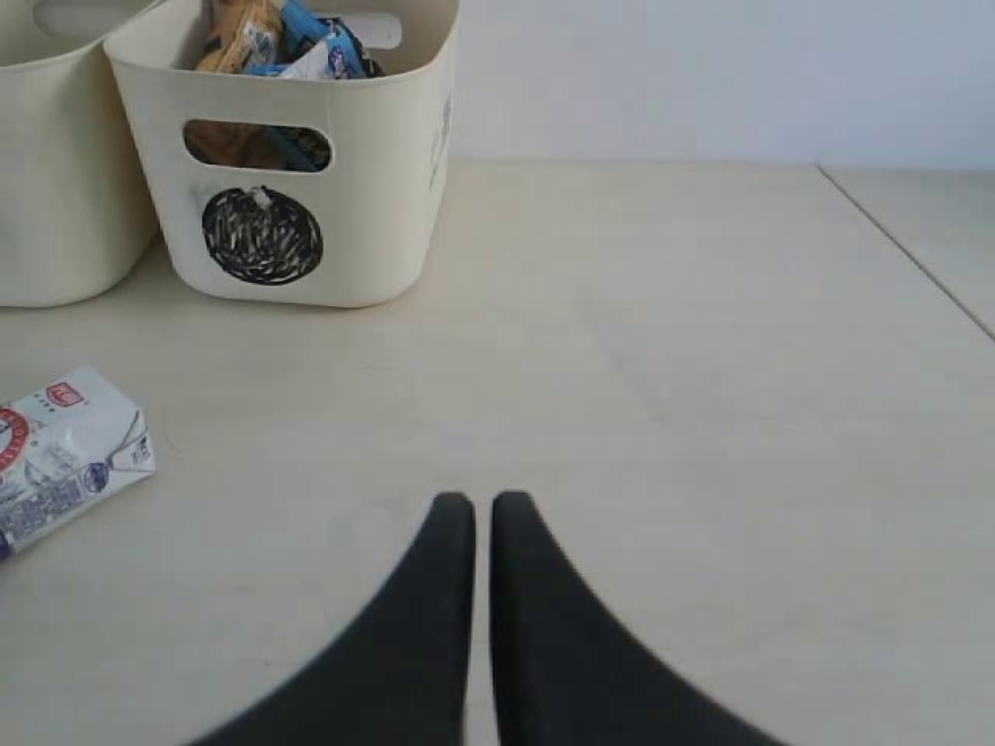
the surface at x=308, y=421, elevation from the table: 0.0 cm.
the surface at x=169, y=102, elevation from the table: 12.8 cm.
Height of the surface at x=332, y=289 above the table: 1.9 cm.
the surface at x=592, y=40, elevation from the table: 10.5 cm.
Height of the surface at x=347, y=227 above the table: 6.2 cm.
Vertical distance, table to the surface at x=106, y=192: 6.5 cm.
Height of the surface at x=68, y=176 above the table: 8.3 cm.
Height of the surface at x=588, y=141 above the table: 2.0 cm.
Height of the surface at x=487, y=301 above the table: 0.0 cm.
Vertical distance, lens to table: 26.9 cm.
